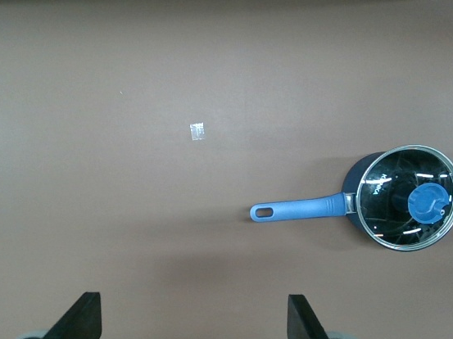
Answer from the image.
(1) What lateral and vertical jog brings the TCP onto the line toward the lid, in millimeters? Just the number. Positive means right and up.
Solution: [+299, +13]
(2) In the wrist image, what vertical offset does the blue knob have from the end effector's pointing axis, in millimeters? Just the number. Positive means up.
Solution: +8
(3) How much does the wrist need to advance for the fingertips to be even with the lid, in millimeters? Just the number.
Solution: 312
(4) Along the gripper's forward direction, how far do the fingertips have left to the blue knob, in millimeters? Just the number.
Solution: 300
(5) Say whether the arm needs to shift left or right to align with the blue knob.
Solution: right
